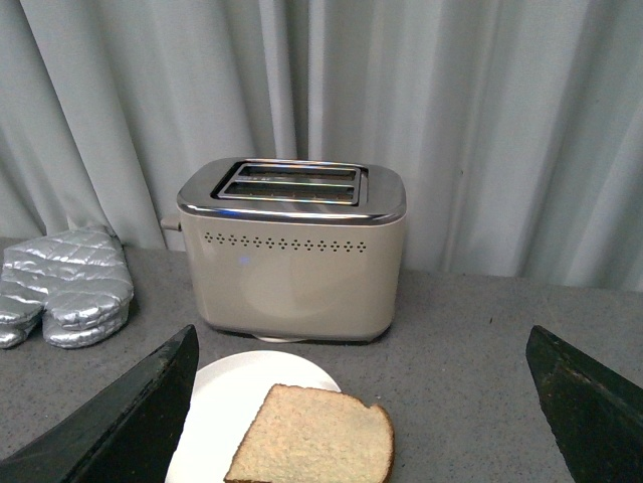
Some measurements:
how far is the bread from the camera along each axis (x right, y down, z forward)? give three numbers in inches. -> -0.2, 6.7, 14.0
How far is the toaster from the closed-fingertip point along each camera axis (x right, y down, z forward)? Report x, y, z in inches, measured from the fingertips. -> -1.4, -0.6, 12.5
